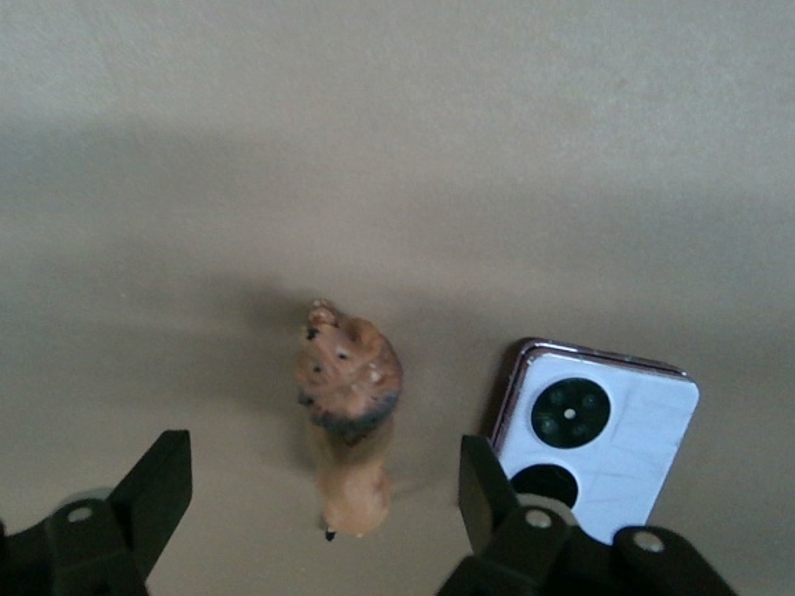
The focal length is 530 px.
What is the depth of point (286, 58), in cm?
18.9
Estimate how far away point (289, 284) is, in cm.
21.1
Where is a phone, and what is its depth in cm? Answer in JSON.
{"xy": [592, 423], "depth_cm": 21.0}
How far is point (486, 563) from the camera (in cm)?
9.0
